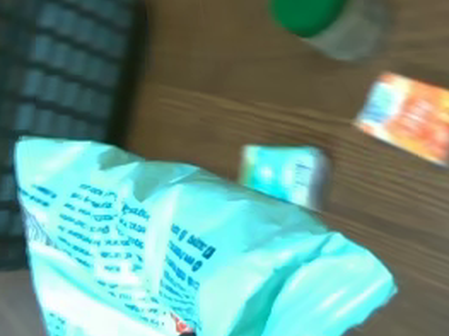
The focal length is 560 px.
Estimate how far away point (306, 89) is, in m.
0.512
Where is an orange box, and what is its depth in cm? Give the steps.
Pixel: (415, 115)
Opposite edges: (401, 147), (429, 84)
Span in the image = √((429 − 401)² + (147 − 84)²) = 69 px
Real span ≈ 5.0 cm
Depth = focal length × real span / span in the image = 560 × 5.0 / 69 = 40.6 cm
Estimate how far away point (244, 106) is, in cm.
55.8
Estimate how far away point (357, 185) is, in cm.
45.7
